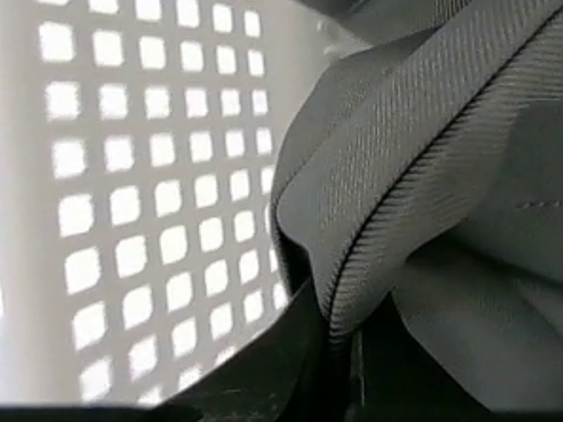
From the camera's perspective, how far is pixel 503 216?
0.586 feet

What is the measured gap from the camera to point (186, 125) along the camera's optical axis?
167mm

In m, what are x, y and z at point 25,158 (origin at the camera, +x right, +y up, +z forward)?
(-0.042, 0.009, 0.131)

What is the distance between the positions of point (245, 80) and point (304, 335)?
104 mm

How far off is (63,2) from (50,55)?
1.1 cm

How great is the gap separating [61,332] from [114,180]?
30 mm

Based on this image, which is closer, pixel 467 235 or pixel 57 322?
pixel 57 322

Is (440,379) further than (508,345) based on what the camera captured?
No

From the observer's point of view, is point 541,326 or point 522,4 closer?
point 522,4

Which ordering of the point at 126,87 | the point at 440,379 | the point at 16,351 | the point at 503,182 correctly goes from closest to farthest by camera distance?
the point at 440,379 → the point at 16,351 → the point at 126,87 → the point at 503,182

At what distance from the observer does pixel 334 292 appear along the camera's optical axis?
11.9 cm

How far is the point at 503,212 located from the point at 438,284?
0.079ft

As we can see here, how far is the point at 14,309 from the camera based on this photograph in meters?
0.13

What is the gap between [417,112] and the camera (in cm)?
11.2

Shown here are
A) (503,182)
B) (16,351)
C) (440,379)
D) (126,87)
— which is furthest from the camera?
(503,182)

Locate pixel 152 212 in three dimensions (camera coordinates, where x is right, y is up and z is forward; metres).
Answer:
(-0.026, 0.000, 0.156)

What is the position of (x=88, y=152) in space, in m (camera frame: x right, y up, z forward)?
(-0.035, 0.011, 0.141)

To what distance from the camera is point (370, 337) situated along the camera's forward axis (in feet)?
0.33

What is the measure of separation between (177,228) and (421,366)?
84mm

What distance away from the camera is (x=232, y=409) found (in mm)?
79

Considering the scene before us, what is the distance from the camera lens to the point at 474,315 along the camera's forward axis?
7.16 inches

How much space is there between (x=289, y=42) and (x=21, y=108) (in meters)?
0.10

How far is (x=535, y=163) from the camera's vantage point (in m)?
0.17
